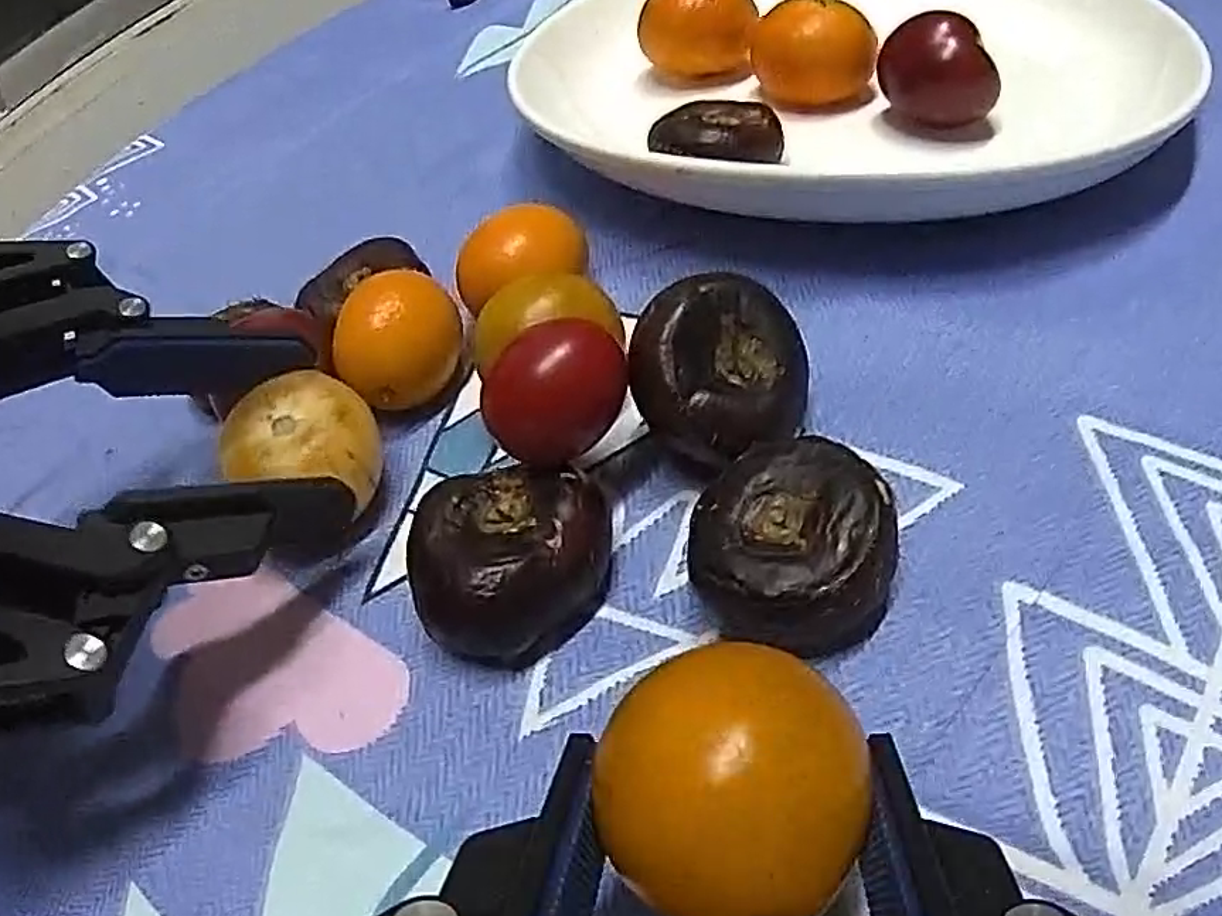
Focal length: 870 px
Taking error as where the robot ended minus where it should be, in image x increasing rightward: if it should be at the dark red fruit seen at (936,70) but ended at the cherry tomato seen at (558,384), is the error positive or negative?
[a] positive
[b] negative
[b]
If sunlight bounced off a mirror at the cherry tomato seen at (558,384) and landed on the dark red fruit seen at (936,70), which way in the frame would the reflected light travel, left or right?
[a] right
[b] left
[a]
Viewing this photo on a small screen that starts at the top and scrolls down, which of the dark red fruit seen at (936,70) or the cherry tomato seen at (558,384) comes into view last?
[a] the cherry tomato
[b] the dark red fruit
[a]
